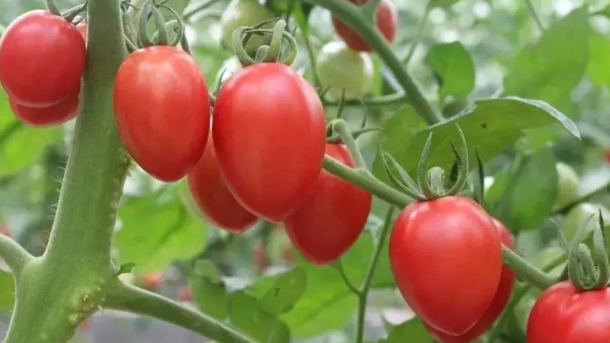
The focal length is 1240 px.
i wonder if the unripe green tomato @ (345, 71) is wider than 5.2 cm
no

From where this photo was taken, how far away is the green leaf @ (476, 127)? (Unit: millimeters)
372 mm

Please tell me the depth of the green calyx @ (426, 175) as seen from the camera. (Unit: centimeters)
33.5 cm

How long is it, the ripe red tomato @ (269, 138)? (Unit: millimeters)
40 mm

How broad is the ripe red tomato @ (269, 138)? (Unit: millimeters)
28 mm

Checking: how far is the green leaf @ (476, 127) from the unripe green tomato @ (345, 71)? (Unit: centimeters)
14.6 cm

